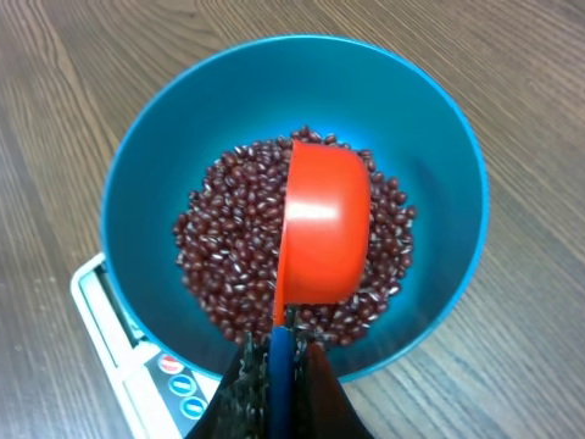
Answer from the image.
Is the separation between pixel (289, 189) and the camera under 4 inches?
nope
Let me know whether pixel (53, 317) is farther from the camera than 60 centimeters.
nope
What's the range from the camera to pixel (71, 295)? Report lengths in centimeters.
It's about 27.2 centimeters away.
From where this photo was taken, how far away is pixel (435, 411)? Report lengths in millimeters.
It's about 222 millimeters away.
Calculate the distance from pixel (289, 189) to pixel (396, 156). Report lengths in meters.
~0.113 meters
